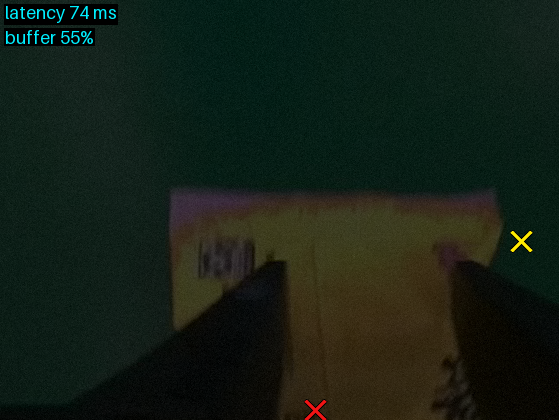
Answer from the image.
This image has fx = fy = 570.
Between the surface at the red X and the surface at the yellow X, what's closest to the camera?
the surface at the red X
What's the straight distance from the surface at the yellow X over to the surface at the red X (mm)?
around 72 mm
